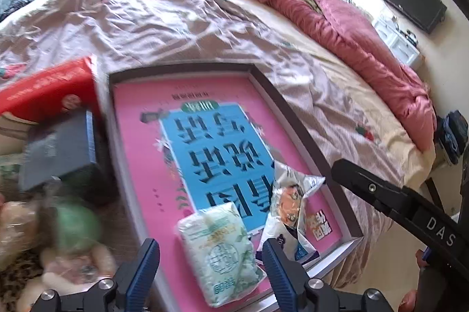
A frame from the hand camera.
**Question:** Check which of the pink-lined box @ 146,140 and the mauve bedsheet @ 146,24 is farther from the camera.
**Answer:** the mauve bedsheet

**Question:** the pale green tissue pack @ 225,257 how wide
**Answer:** 51 millimeters

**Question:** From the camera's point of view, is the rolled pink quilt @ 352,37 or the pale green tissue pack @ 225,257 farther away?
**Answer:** the rolled pink quilt

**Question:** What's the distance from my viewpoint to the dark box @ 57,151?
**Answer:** 135 millimeters

